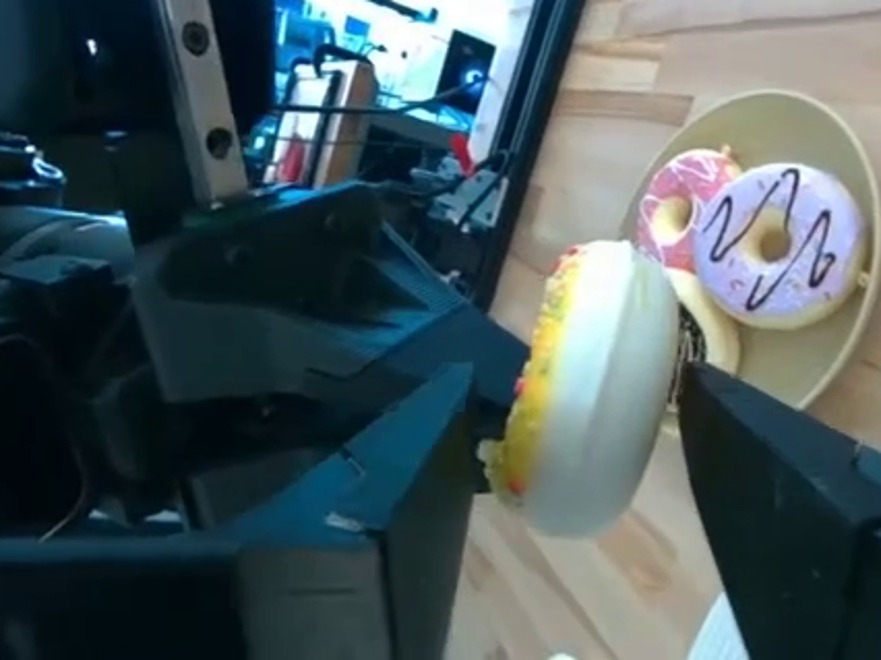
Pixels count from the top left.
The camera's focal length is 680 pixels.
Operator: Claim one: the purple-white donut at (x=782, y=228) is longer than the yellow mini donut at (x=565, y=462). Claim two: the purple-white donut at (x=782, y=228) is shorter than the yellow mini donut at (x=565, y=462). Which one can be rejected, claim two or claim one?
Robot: claim two
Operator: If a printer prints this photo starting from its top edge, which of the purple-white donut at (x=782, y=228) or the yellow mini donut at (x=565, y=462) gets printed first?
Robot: the purple-white donut
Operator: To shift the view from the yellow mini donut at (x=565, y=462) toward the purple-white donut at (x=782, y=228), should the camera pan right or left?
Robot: right
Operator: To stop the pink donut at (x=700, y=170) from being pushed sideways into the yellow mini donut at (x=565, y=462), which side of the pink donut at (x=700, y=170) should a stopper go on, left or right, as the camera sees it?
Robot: left
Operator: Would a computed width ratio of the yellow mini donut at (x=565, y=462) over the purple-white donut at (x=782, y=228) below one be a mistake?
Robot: no
